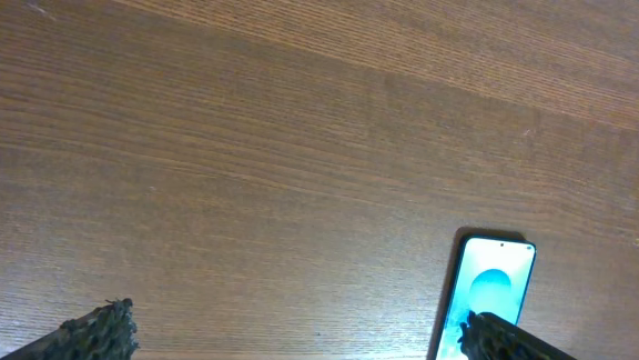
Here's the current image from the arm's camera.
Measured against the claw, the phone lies right.
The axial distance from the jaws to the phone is 19.4 cm.
